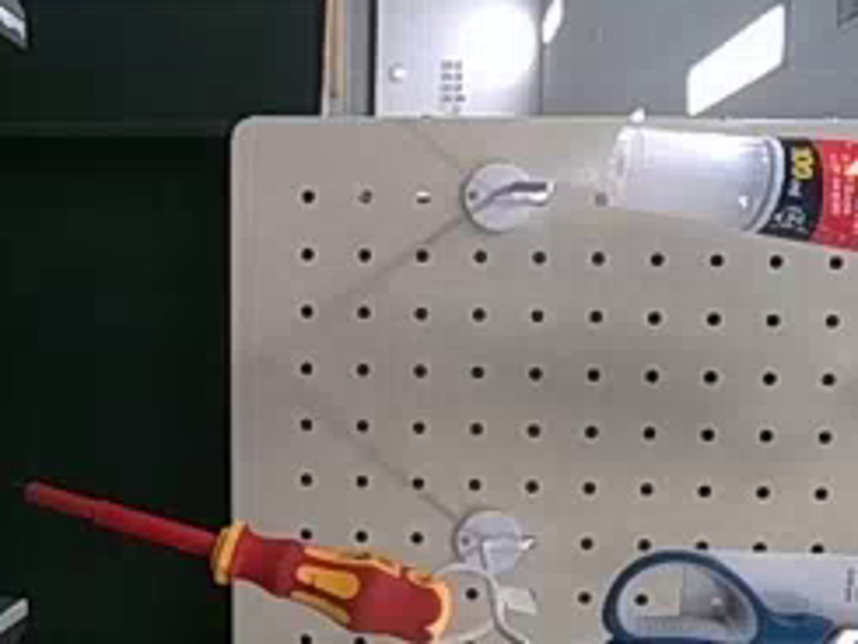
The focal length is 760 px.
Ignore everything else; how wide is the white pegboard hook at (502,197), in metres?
0.03 m.
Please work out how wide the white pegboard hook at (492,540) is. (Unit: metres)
0.03 m.
